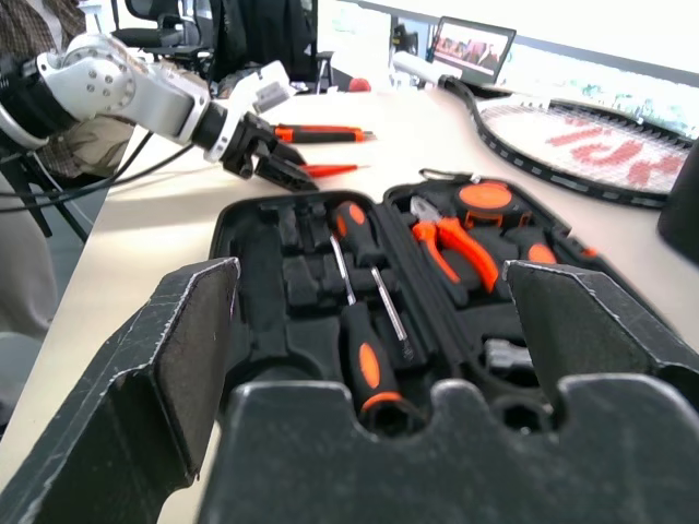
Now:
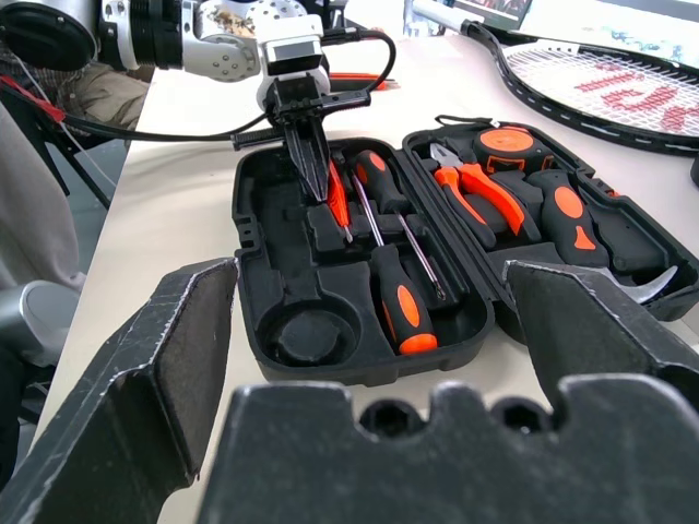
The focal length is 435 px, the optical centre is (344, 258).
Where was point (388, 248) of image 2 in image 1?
[359, 304]
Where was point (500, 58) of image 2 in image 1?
[475, 112]
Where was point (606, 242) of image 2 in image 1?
hidden
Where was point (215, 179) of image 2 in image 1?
[194, 229]
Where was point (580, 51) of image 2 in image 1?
[551, 107]
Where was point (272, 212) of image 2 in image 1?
[247, 265]
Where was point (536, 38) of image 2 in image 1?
[510, 93]
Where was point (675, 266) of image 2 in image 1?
hidden
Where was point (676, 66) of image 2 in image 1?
[639, 122]
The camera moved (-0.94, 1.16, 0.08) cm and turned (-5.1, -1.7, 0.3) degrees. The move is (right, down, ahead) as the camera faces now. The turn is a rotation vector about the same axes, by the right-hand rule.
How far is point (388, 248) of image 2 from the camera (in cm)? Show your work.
Match in image 1: (359, 304)
Lens distortion: small
Without the rotation = (359, 304) rotated by (5.1, 1.7, -0.3) degrees = (372, 265)
Shift in y = 265 - 248 = 17 px
Pixels from centre = 265 - 258 = 7 px
Depth = (focal length * move down - pixels from centre * move ahead) / shift = (435 * 1.16 - 7 * 0.08) / 17 = (504.6 - 0.56) / 17 = 504.04 / 17 = 29.6 cm
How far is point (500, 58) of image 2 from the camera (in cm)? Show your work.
Match in image 1: (475, 112)
Lens distortion: small
Without the rotation = (475, 112) rotated by (5.1, 1.7, -0.3) degrees = (493, 65)
Shift in x = 493 - 500 = -7 px, too small to triangulate
Depth ≈ 60.3 cm
